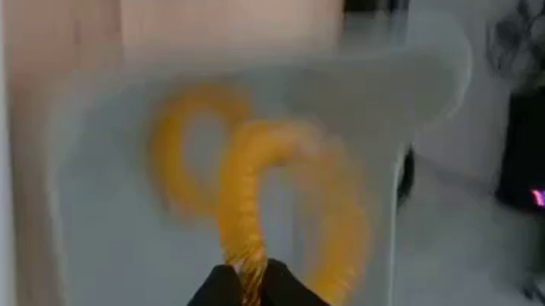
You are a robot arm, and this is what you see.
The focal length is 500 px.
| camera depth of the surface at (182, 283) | 21.9 centimetres |
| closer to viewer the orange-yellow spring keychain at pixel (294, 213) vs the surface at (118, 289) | the surface at (118, 289) |
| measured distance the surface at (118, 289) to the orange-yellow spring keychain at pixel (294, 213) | 9.5 centimetres |
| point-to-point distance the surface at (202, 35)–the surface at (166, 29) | 1.8 centimetres |
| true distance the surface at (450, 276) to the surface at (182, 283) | 196.4 centimetres |
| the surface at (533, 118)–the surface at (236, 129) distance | 190.0 centimetres |
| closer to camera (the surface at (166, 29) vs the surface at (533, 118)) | the surface at (166, 29) |
